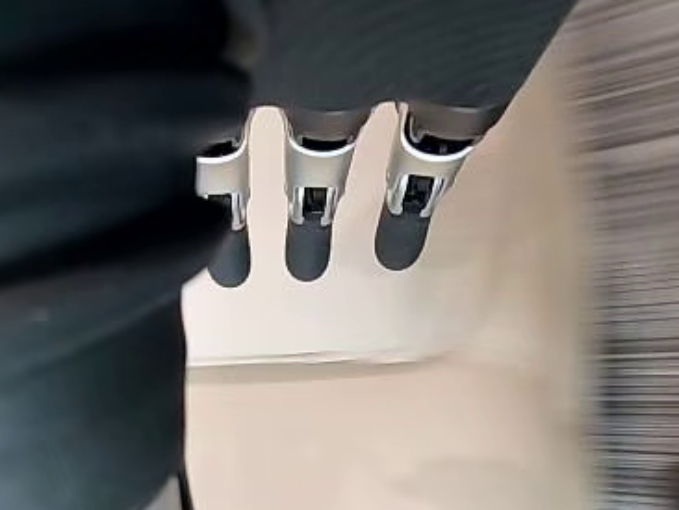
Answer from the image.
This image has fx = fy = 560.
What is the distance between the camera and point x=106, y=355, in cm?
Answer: I'd say 6.0 centimetres.
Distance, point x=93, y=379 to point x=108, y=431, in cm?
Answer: Around 0.8 centimetres.
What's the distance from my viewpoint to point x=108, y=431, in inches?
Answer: Close to 2.5 inches.
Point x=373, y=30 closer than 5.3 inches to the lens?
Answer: Yes.
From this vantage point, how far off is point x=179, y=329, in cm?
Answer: 6.8 centimetres.
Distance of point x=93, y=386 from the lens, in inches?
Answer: Around 2.4 inches.
